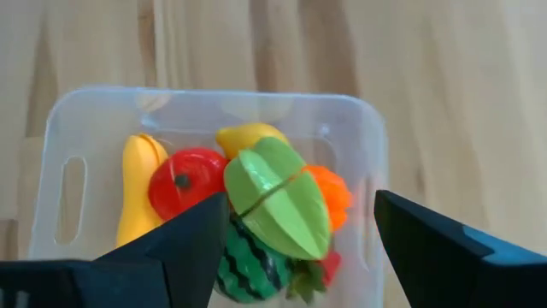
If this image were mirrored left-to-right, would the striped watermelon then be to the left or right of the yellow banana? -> left
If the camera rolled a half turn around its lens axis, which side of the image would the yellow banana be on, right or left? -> right
